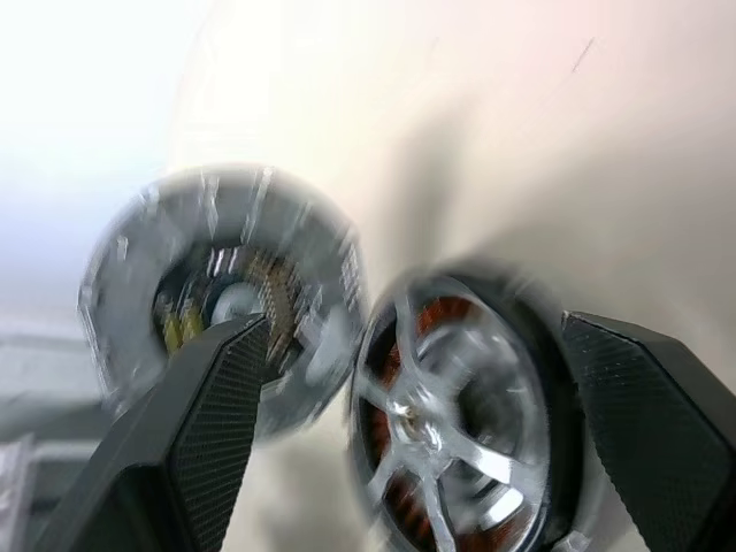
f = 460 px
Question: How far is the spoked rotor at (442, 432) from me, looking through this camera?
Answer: 5.4 in

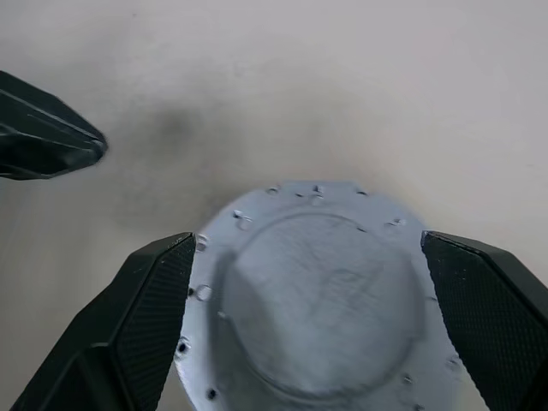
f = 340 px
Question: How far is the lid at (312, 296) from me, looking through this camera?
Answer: 3.8 in

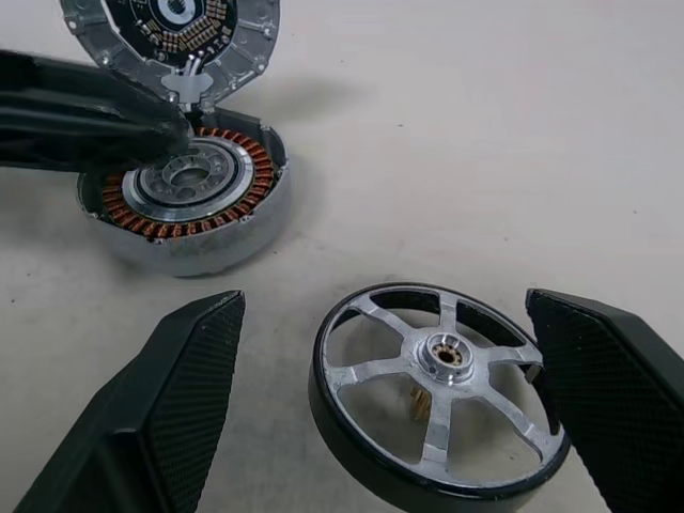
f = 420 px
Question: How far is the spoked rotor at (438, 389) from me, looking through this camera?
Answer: 4.9 in

